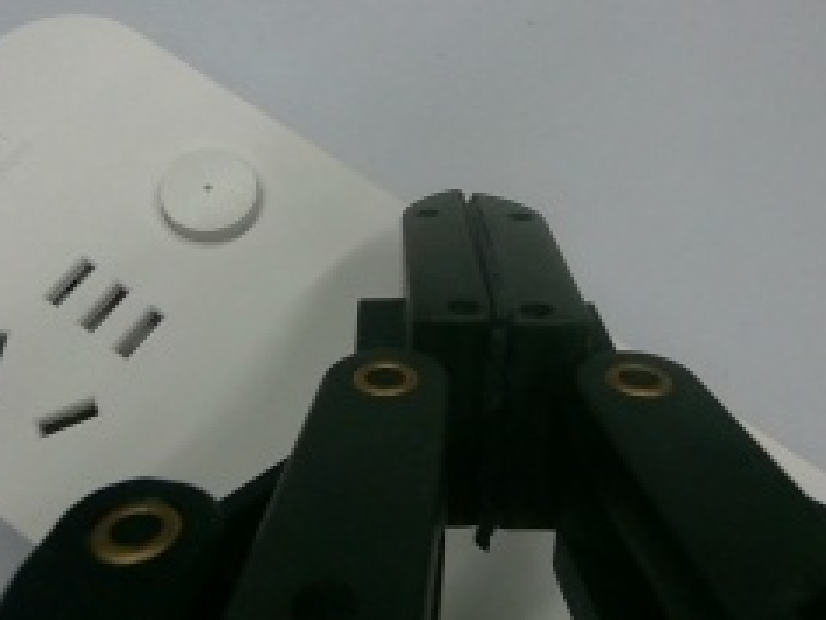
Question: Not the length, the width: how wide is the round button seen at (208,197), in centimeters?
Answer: 1.4 centimeters

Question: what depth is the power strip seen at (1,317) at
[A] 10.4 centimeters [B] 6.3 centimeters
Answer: A

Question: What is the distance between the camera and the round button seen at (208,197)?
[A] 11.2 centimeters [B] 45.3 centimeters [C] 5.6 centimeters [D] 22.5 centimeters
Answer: A

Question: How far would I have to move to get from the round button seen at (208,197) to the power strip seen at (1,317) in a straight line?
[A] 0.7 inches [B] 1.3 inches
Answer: B

